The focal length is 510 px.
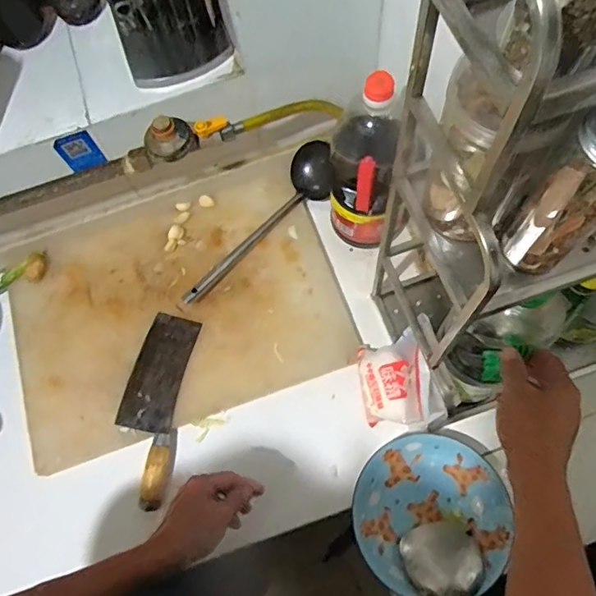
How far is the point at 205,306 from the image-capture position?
2.577 feet

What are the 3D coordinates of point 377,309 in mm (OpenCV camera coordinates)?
(120, 18, 779)

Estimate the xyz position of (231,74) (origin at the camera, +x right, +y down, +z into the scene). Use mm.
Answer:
(-87, -290, 667)

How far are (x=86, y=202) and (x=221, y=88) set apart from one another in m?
0.292

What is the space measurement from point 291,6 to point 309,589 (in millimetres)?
1315

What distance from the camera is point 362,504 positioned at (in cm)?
67.5

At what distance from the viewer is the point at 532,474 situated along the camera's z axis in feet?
1.358

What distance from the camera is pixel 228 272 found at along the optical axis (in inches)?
31.10

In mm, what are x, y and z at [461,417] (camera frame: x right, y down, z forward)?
(226, 165, 709)

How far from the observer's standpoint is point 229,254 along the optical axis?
0.793m

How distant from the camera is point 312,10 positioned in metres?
0.626

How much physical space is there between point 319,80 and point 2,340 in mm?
617

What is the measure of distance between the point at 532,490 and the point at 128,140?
2.061 feet

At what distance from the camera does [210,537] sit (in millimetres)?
526

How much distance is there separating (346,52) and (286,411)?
0.500 metres

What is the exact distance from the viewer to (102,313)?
77.7 cm

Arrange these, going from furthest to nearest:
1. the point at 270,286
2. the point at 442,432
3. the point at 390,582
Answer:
1. the point at 270,286
2. the point at 442,432
3. the point at 390,582

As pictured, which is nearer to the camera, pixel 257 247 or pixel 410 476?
pixel 410 476

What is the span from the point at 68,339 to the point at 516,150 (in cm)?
67.0

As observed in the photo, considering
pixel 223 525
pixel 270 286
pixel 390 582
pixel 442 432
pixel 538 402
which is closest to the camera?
pixel 538 402

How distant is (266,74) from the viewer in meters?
0.673

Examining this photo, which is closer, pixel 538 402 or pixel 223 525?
pixel 538 402
